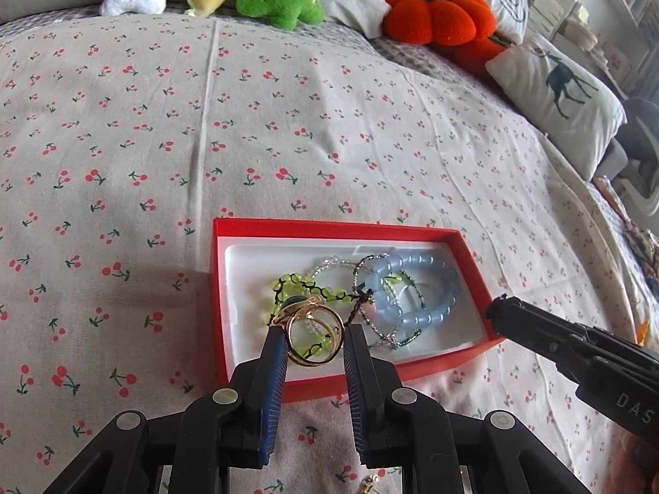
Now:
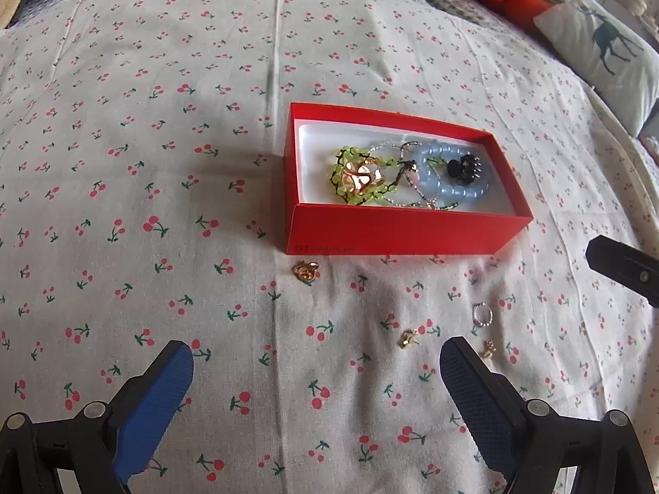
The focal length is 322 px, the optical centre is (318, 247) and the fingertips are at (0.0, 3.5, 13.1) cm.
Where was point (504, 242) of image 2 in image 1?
[469, 358]
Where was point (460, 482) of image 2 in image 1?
out of view
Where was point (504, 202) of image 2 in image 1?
[472, 317]
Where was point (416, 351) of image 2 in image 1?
out of view
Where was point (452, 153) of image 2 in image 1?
[413, 262]
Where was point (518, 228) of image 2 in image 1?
[487, 348]
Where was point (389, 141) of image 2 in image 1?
[338, 257]
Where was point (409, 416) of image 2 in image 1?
out of view
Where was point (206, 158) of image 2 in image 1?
[116, 283]
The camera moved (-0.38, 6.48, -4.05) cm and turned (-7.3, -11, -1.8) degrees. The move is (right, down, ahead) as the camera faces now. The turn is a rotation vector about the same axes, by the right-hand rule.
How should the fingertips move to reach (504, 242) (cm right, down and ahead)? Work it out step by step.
Same point in image 1: (469, 358)
Lens distortion: too large to triangulate
Depth ≈ 23.2 cm
Right of the camera ≈ 15.2 cm
Down from the camera ≈ -0.5 cm
Offset = (right, down, depth) - fingertips = (15.2, -0.5, 23.2) - (0.0, 3.5, 13.1) = (15.2, -4.0, 10.1) cm
Between the fingers? no
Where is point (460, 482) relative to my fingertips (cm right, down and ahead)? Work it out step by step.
Same point in image 1: out of view, so can't triangulate
Depth ≈ 15.2 cm
Right of the camera ≈ 9.2 cm
Down from the camera ≈ 15.3 cm
Offset = (right, down, depth) - fingertips = (9.2, 15.3, 15.2) - (0.0, 3.5, 13.1) = (9.2, 11.8, 2.1) cm
Between the fingers? no
